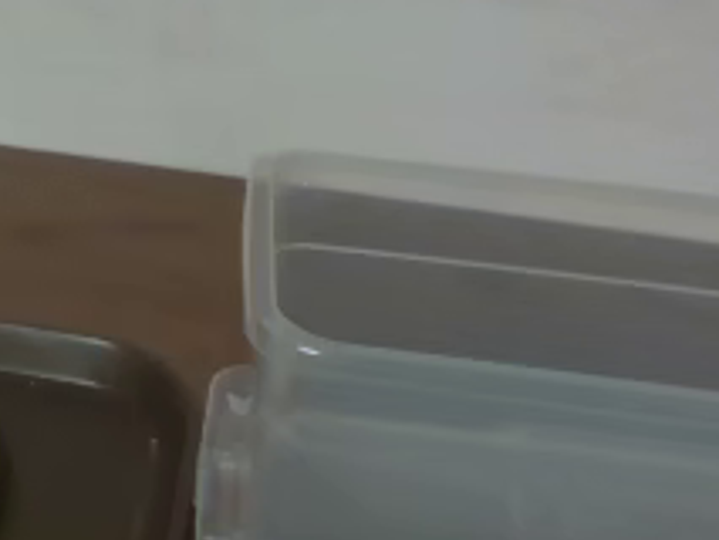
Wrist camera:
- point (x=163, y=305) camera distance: 485mm
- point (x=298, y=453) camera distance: 296mm
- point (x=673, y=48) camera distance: 610mm
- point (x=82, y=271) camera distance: 500mm
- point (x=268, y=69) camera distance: 604mm
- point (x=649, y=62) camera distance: 613mm
